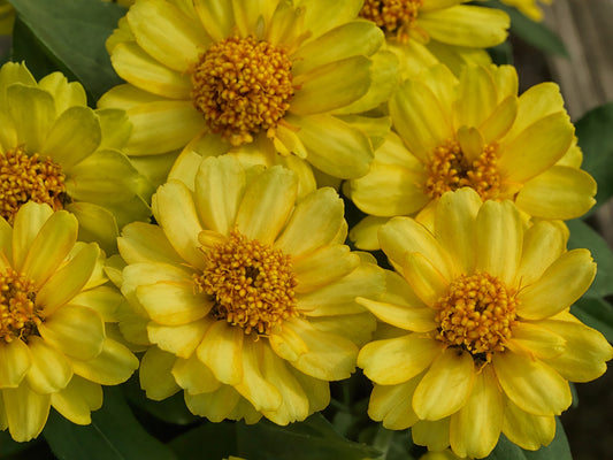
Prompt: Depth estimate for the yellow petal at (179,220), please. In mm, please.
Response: That's 244 mm.

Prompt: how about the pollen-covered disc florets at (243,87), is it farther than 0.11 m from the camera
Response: Yes

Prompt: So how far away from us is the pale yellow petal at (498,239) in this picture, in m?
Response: It's roughly 0.244 m from the lens.

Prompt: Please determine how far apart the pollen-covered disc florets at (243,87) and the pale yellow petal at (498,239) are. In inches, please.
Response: Roughly 2.2 in.

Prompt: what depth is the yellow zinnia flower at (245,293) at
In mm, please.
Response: Its depth is about 242 mm.

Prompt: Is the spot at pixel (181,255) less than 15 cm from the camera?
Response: No

